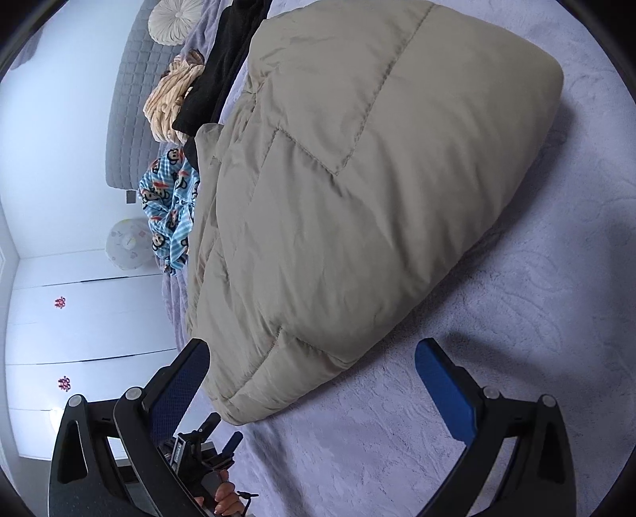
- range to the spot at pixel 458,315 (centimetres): 11.1
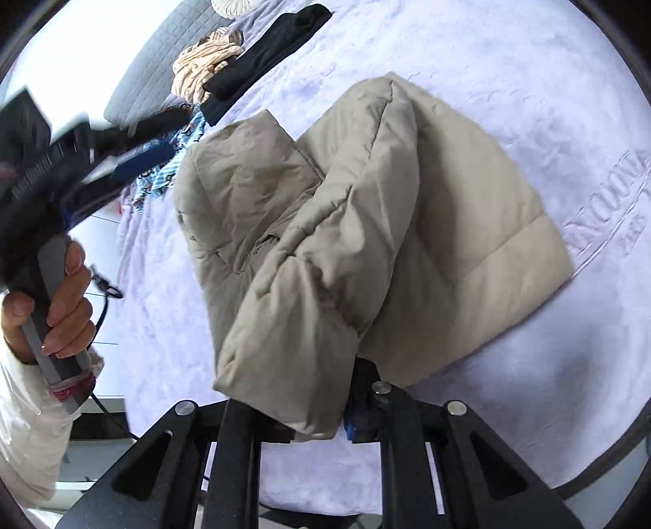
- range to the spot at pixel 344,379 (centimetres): 8.1
